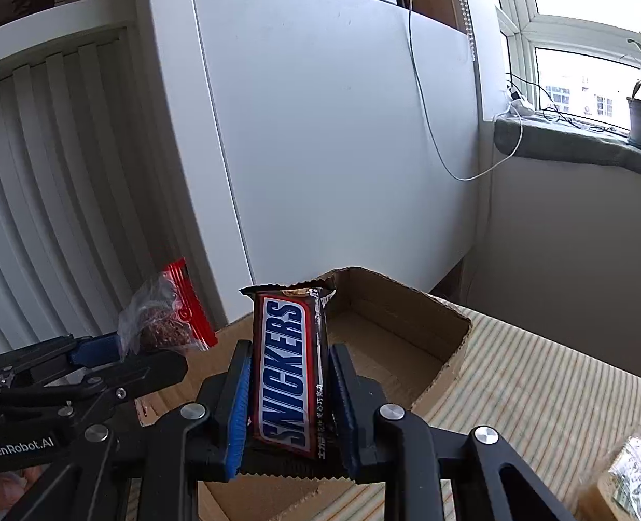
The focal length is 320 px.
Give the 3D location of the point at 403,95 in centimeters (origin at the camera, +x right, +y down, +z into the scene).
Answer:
(12.0, -22.8, 39.3)

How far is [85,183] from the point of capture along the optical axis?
0.26 meters

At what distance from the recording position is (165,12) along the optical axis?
159 mm

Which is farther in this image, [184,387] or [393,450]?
[184,387]

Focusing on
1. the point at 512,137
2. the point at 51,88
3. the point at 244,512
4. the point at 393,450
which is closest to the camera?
the point at 393,450

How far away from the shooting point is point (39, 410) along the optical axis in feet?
0.24

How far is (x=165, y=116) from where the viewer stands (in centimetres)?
19.6

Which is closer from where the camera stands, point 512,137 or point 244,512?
point 244,512

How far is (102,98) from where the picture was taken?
246mm

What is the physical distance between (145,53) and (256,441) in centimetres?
26.1

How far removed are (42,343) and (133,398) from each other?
102mm

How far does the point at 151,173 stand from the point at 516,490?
0.35 meters

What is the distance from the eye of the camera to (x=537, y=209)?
1.914 feet

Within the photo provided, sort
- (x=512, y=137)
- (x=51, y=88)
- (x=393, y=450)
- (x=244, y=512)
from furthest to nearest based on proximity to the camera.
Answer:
(x=512, y=137) > (x=51, y=88) > (x=244, y=512) > (x=393, y=450)

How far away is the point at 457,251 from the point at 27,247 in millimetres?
762

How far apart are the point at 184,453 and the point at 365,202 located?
362 millimetres

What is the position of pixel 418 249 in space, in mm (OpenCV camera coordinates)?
(169, -19, 531)

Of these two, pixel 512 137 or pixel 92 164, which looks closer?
pixel 92 164

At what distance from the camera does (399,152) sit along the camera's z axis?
1.364 feet

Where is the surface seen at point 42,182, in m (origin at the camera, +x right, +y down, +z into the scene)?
(-0.282, -0.084, 0.228)

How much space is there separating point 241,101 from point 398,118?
9.55 inches

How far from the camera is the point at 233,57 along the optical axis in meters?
0.22

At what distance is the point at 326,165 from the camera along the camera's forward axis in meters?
0.33
